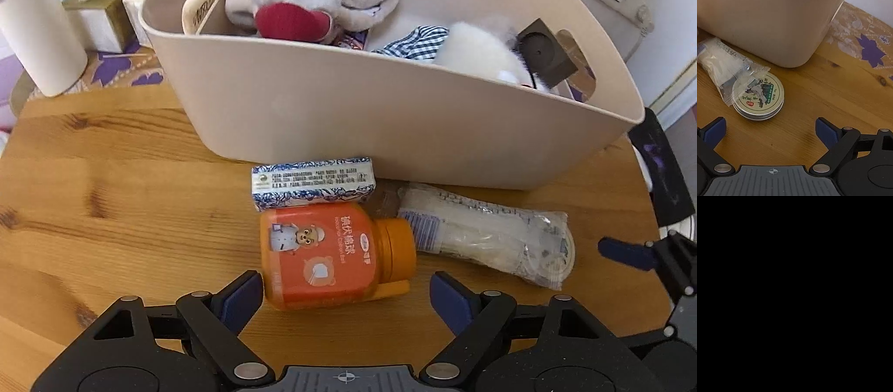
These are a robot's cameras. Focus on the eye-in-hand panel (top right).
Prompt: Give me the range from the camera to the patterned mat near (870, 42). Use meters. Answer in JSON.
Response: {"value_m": 0.270}

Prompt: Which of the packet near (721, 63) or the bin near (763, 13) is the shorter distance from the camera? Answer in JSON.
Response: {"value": "bin"}

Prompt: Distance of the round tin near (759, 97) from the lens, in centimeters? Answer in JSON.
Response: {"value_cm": 15.8}

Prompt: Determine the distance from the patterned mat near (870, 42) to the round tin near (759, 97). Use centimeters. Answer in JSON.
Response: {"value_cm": 23.8}

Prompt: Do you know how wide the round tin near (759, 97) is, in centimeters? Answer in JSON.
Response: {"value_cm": 5.0}

